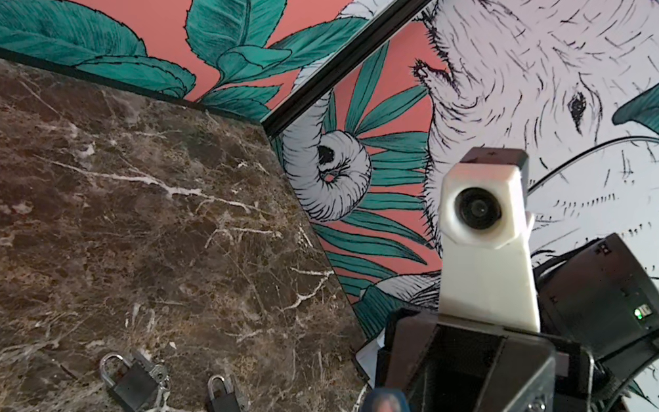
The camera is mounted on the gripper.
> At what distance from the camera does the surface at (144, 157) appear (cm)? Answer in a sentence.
The camera sees the surface at (144, 157) at a depth of 58.0 cm.
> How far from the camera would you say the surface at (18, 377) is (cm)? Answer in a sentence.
The z-distance from the camera to the surface at (18, 377) is 35.7 cm.
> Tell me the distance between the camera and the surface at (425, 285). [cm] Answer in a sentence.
In camera coordinates, the surface at (425, 285) has a depth of 78.0 cm.
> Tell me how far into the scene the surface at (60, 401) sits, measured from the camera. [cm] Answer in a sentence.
In this image, the depth of the surface at (60, 401) is roughly 36.8 cm.
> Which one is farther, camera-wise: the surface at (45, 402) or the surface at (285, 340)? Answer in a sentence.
Of the surface at (45, 402) and the surface at (285, 340), the more remote from the camera is the surface at (285, 340).
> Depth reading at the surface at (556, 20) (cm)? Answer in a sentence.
The distance from the camera to the surface at (556, 20) is 67.1 cm.
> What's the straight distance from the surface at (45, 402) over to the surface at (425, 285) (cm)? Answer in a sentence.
The distance separating the surface at (45, 402) and the surface at (425, 285) is roughly 57.0 cm.
